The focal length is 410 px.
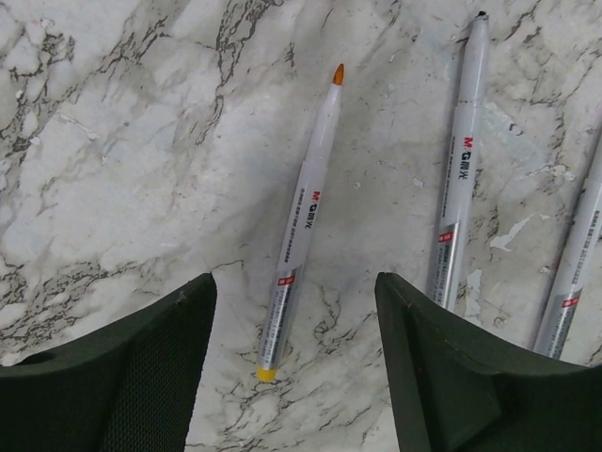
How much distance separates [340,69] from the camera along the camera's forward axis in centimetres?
14.2

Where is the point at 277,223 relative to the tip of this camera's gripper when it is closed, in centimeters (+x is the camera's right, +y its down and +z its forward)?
(-0.8, -2.1, 1.9)

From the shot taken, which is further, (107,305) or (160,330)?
(107,305)

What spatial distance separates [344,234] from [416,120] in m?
0.053

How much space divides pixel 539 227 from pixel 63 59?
19.4 cm

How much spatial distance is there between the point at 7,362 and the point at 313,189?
173 millimetres

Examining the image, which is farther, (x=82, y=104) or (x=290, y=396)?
(x=290, y=396)

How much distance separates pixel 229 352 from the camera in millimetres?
190

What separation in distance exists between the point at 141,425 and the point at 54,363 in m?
0.025

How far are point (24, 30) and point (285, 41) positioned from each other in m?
0.094

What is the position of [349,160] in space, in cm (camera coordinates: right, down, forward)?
(1.9, -2.5, 15.8)

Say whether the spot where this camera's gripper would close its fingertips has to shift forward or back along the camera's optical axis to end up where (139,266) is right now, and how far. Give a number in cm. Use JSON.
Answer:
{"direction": "forward", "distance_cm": 2.9}

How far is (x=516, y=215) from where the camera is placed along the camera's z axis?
0.160m

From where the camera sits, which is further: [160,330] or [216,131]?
[216,131]

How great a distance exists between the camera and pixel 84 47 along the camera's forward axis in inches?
5.94

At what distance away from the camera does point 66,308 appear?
18.8cm

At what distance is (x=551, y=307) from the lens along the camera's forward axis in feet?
0.542

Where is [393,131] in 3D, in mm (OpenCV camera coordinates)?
(35, -36, 153)

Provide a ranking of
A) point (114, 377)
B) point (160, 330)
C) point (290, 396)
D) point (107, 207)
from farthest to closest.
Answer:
point (290, 396) > point (107, 207) > point (160, 330) > point (114, 377)

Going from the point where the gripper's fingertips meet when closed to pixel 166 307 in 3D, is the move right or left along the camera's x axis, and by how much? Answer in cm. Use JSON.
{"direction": "left", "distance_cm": 3.3}

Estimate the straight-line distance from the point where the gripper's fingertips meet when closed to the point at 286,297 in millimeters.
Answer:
21

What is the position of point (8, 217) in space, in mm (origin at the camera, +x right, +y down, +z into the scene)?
(-123, -3, 175)

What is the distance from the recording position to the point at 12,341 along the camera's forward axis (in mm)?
195

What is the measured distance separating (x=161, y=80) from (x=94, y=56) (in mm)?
25

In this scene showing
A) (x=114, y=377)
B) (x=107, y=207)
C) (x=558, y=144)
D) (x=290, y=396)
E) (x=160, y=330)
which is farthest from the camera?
(x=290, y=396)

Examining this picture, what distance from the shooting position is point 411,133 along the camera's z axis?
0.153m

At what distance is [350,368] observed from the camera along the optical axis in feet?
0.619
